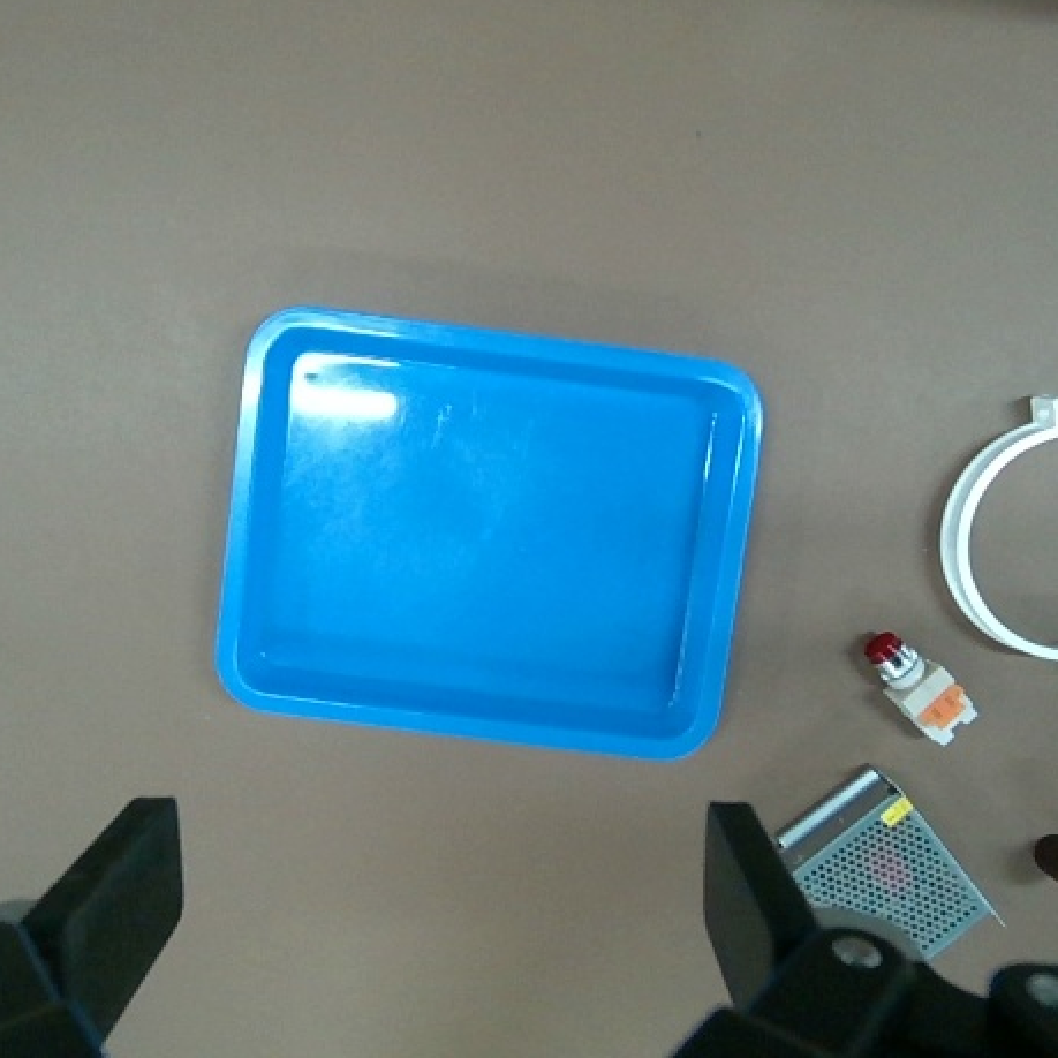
What does the blue tray measure across?
a. 0.33 meters b. 0.18 meters
Answer: a
